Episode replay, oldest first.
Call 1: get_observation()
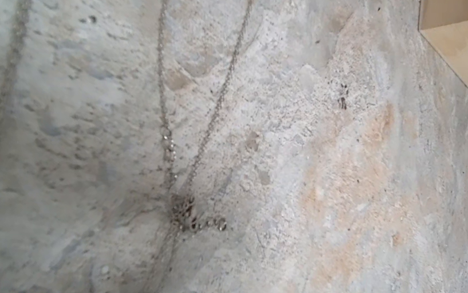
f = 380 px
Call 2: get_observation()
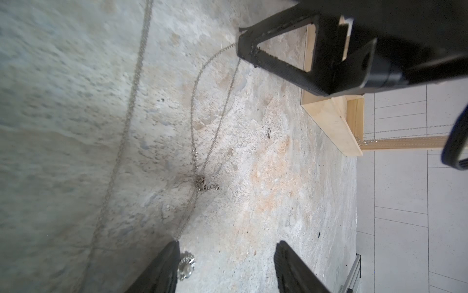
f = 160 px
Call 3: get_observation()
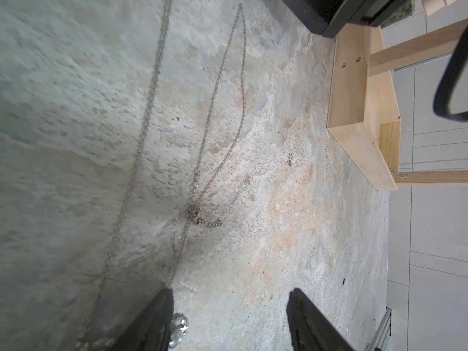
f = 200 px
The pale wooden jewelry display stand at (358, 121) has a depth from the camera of 8.8 in.
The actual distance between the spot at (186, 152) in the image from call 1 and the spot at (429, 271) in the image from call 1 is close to 7.8 in.
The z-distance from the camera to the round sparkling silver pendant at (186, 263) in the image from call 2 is 4.1 in.
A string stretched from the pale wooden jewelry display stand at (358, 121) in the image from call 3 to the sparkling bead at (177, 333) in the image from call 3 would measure 9.8 in.
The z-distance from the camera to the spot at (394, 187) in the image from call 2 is 21.9 in.
